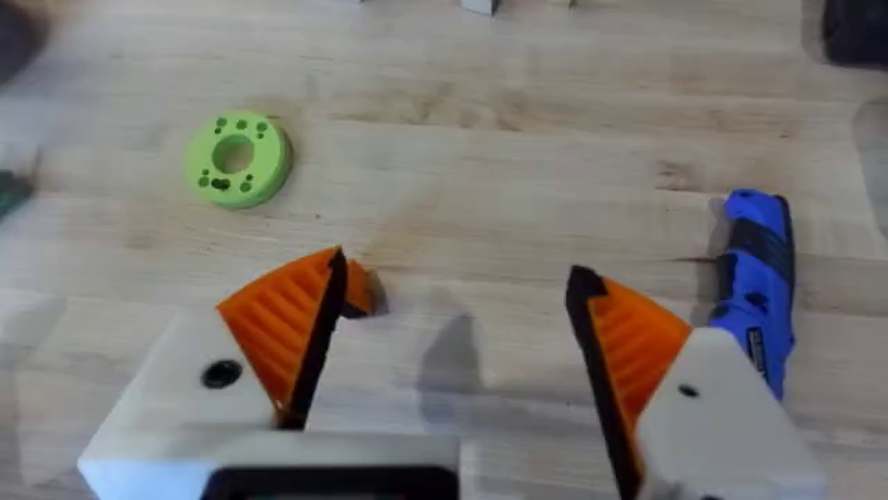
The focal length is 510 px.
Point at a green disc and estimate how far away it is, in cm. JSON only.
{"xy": [232, 185], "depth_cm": 43.3}
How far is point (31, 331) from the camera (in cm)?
43.3
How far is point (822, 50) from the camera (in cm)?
44.6
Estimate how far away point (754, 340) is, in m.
0.349
